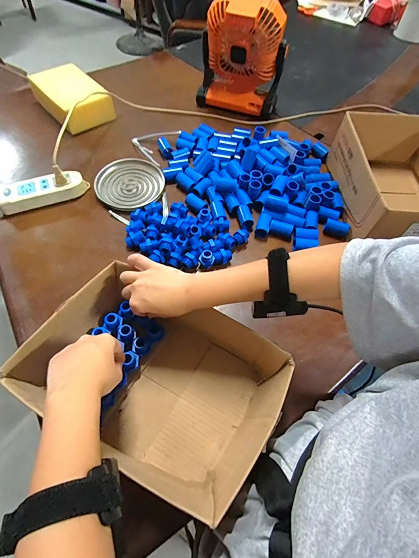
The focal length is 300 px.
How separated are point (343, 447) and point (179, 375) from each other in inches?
10.00

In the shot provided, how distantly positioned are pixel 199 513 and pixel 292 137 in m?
0.816

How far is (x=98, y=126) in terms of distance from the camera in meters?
0.760

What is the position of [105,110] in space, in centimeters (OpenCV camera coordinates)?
(-25.2, -41.1, 72.3)

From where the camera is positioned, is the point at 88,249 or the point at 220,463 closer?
the point at 220,463

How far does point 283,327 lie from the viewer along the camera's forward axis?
0.501 meters

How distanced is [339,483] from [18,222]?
0.651 metres

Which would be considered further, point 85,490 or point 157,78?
point 157,78

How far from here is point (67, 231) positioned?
58.5 cm

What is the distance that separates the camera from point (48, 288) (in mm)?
505

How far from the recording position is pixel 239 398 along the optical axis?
0.427 meters

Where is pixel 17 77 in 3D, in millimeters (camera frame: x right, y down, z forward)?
(-735, -770, 1138)

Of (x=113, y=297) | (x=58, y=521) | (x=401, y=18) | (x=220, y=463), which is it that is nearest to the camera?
(x=58, y=521)

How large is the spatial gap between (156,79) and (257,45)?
13.48 inches

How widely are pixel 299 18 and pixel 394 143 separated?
99.2 centimetres

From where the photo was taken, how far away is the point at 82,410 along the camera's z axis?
0.246 m

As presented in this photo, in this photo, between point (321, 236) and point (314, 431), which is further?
point (321, 236)

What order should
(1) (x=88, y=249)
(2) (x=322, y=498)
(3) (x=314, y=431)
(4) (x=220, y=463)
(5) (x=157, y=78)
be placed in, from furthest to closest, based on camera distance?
(5) (x=157, y=78) > (1) (x=88, y=249) > (4) (x=220, y=463) > (3) (x=314, y=431) > (2) (x=322, y=498)

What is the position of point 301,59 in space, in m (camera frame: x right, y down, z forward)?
(0.314, -0.749, 1.014)

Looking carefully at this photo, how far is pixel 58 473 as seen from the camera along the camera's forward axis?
200 millimetres

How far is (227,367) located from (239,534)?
197 millimetres

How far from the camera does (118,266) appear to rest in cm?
42.8

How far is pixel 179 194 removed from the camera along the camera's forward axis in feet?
2.144
